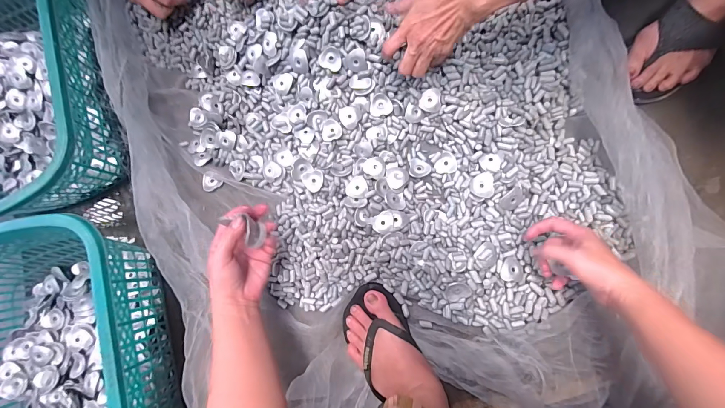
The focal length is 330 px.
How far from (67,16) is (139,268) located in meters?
0.420

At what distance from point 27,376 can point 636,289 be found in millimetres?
840

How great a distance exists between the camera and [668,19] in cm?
45.1

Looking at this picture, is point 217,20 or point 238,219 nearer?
point 238,219

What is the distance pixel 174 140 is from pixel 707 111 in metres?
0.821

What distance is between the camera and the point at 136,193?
19.49 inches

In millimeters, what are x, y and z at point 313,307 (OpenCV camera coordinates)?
(-76, 162, 516)

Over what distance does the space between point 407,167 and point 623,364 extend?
0.386 meters

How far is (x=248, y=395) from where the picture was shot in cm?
34.1

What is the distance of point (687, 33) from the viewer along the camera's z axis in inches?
17.45

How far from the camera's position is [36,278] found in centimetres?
58.7

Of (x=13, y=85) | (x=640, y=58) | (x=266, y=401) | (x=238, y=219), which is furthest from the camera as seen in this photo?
(x=13, y=85)

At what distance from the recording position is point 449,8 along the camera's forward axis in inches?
15.47

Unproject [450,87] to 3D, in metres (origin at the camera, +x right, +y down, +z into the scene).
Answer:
(0.133, -0.176, 0.497)

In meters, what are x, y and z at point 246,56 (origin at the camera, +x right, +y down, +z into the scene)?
(-0.197, -0.251, 0.562)

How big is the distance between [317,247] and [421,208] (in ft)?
0.566

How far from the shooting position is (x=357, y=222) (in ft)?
1.681

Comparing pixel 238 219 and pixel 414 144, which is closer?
pixel 238 219

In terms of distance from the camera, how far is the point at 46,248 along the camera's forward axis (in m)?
0.533

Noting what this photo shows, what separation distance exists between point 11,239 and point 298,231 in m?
0.413

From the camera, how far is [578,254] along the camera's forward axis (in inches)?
14.47

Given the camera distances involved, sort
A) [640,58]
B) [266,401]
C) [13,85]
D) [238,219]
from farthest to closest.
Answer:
[13,85] → [640,58] → [238,219] → [266,401]

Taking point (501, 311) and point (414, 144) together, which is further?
point (414, 144)
